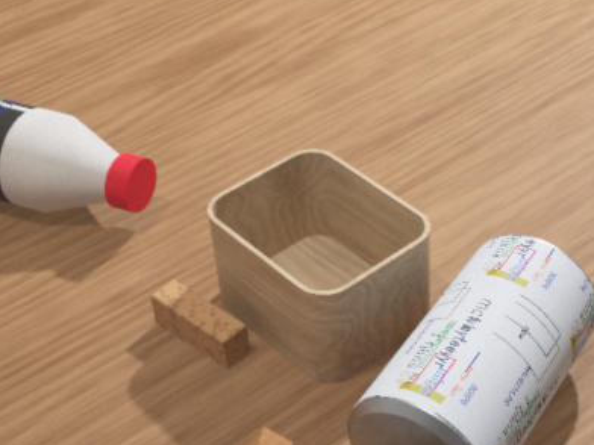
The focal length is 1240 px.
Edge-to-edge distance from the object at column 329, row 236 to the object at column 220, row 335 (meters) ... 0.010
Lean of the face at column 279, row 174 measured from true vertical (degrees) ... 1
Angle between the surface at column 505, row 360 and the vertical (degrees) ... 56
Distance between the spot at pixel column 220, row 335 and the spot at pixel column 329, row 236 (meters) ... 0.102
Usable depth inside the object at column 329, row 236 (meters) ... 0.056
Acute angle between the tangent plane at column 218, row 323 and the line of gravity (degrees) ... 90
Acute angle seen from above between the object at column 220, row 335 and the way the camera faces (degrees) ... 43
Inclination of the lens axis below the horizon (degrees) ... 40
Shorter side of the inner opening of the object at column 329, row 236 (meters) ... 0.070
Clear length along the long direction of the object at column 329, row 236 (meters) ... 0.089
